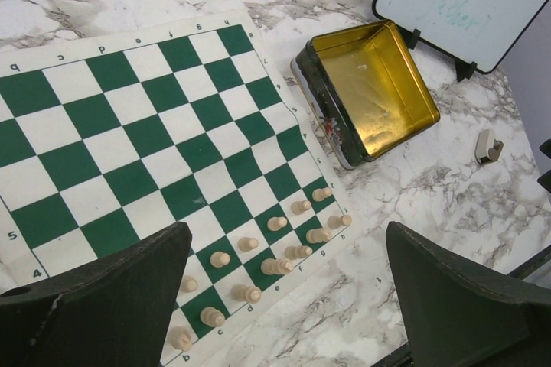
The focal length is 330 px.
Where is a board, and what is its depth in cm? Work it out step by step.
Position in the image: (143, 128)
Opposite edges: (69, 41), (238, 332)
Apparent size = sqrt((238 - 69)^2 + (332 - 41)^2) = 337 px
Physical size ≈ 33.4 cm
Distance from the camera = focal length * physical size / apparent size = 330 * 33.4 / 337 = 32.7 cm
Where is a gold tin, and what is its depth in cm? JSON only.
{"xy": [353, 66], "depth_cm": 49.6}
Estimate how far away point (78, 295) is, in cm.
7.4
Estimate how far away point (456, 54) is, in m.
0.595
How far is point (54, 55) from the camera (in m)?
0.310
